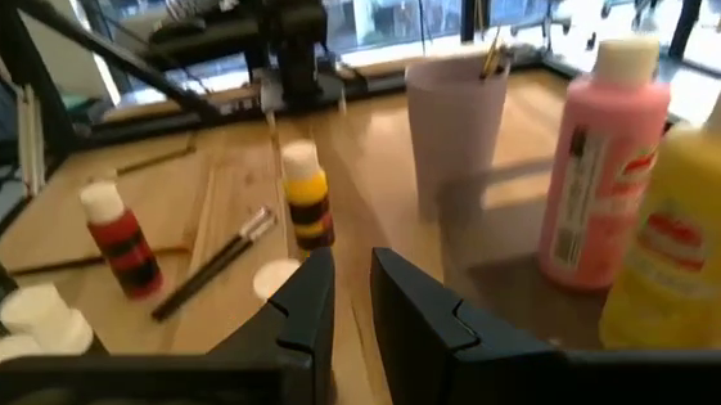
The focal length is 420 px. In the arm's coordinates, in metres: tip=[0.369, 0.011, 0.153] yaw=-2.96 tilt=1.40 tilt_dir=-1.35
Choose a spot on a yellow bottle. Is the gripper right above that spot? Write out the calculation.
Yellow bottle: at (662, 307)
Going straight down, the gripper lands: below the image
Gap right in the image ≈ 0.137 m
Gap up in the image ≈ 0.057 m
Image right, in the arm's axes = (cos(yaw), sin(yaw)) = (cos(-2.96), sin(-2.96)) = (-0.984, -0.181)
Image up, in the arm's axes = (-sin(yaw), cos(yaw)) = (0.181, -0.984)
Move = gap right × image right + gap up × image up = 0.137 × (-0.984, -0.181) + 0.057 × (0.181, -0.984) = (-0.124, -0.081) m
Target = tip + move = (0.369, 0.011) + (-0.124, -0.081) = (0.245, -0.070) m
Length of the move = √((-0.124)² + (-0.081)²) = 0.148 m
Lined up (within 0.02 m)? 0.148 ≥ 0.02, so no
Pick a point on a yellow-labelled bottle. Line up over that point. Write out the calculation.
Yellow-labelled bottle: at (305, 176)
Going straight down, the gripper lands: below the image
Gap right in the image ≈ -0.034 m
Gap up in the image ≈ 0.183 m
Image right, in the arm's axes = (cos(yaw), sin(yaw)) = (cos(-2.96), sin(-2.96)) = (-0.984, -0.181)
Image up, in the arm's axes = (-sin(yaw), cos(yaw)) = (0.181, -0.984)
Move = gap right × image right + gap up × image up = -0.034 × (-0.984, -0.181) + 0.183 × (0.181, -0.984) = (0.067, -0.174) m
Target = tip + move = (0.369, 0.011) + (0.067, -0.174) = (0.436, -0.163) m
Length of the move = √(0.067² + (-0.174)²) = 0.186 m
Lined up already (within 0.02 m)? 0.186 ≥ 0.02, so no
